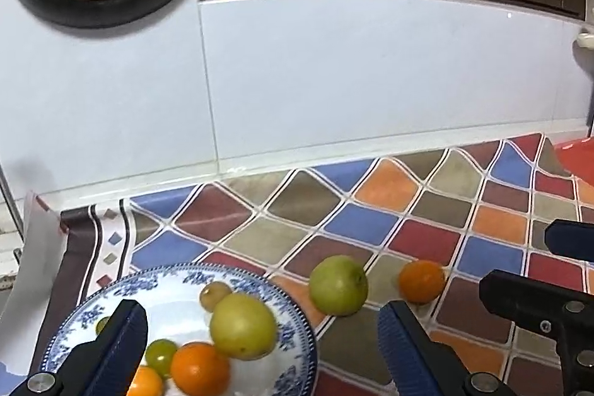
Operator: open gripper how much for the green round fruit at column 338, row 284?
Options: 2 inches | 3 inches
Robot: 2 inches
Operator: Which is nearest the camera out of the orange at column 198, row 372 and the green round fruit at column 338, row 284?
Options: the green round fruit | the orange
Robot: the orange
